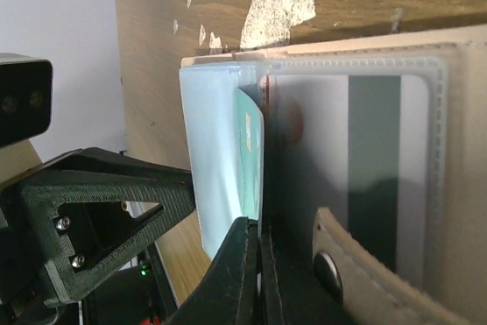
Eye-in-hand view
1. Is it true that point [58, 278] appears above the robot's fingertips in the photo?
no
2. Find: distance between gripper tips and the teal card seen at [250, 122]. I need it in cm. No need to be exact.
about 3 cm
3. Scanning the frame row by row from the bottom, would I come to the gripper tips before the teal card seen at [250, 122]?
yes
